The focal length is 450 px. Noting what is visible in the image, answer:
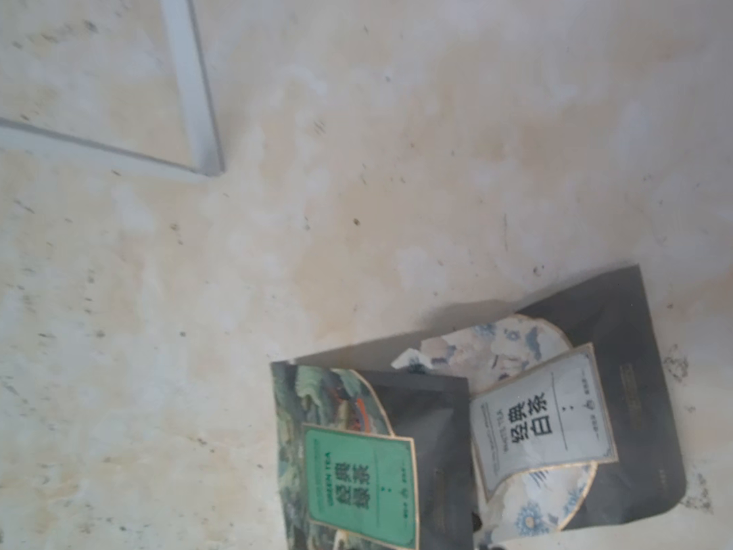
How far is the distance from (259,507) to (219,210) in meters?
0.113

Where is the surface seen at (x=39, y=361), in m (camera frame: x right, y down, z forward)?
(-0.146, 0.037, 0.227)

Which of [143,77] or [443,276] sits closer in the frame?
[443,276]

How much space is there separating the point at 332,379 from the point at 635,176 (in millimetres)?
119

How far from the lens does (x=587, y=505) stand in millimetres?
135

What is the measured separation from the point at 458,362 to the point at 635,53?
0.104 m

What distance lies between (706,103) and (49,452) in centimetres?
29.5

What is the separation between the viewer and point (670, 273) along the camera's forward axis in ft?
0.425

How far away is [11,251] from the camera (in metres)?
0.228

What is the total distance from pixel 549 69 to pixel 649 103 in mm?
32

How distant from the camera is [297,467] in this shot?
177 millimetres

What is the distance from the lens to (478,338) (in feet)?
0.484

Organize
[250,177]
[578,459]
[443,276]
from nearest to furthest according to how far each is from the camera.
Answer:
[578,459], [443,276], [250,177]

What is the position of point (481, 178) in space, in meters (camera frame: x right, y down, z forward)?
(0.039, -0.029, 0.150)

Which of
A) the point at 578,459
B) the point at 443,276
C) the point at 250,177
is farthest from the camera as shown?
the point at 250,177

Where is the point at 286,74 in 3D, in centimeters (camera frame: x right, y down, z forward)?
(-2.7, -6.7, 17.3)

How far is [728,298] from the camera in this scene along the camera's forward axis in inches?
4.88

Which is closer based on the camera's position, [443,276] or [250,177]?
[443,276]

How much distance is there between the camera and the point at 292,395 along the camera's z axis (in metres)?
0.178

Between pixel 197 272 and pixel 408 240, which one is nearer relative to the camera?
pixel 408 240

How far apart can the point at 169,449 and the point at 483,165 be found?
0.169 metres

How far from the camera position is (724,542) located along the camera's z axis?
128mm

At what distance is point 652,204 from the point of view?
0.429ft
